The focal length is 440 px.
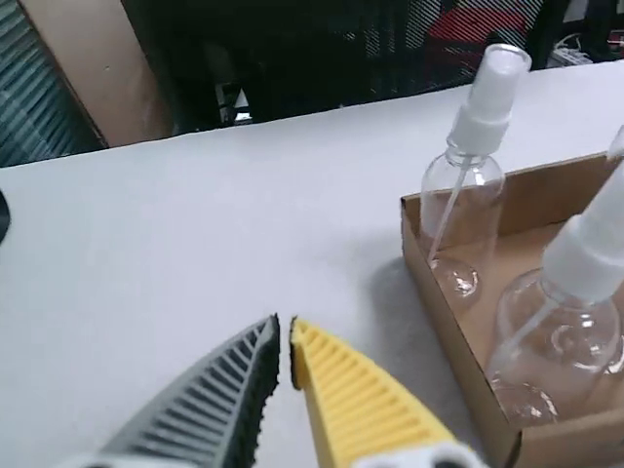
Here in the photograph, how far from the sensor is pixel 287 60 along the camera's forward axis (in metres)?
0.59

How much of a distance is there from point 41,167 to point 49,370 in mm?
259

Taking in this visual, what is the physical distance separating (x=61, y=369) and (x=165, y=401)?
240 mm

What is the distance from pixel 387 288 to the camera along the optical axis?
0.29 metres

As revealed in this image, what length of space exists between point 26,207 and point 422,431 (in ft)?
1.44

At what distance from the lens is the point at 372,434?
0.08 metres

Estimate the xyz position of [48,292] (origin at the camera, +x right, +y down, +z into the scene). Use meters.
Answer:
(-0.199, 0.044, 0.331)

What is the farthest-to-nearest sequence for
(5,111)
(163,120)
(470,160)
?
(163,120), (5,111), (470,160)

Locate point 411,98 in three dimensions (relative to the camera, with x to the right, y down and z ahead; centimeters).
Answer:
(9.9, -13.7, 44.5)

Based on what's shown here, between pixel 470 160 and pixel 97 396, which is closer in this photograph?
pixel 470 160

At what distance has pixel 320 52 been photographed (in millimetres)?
584

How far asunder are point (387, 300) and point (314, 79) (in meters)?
0.42

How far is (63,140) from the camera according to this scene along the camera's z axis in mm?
1004

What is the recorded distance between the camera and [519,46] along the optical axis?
0.61m

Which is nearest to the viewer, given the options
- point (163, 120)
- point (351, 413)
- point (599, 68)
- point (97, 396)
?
point (351, 413)

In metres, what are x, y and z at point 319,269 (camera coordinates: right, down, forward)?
(0.004, 0.025, 0.309)

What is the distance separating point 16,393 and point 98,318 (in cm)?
6.4

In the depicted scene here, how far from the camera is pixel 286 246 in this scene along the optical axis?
12.95 inches

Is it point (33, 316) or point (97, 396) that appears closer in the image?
point (97, 396)

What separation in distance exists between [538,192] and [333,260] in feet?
0.46

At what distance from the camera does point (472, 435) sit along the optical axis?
0.734 feet

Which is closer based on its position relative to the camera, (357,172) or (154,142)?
(357,172)

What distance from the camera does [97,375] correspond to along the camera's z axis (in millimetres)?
276
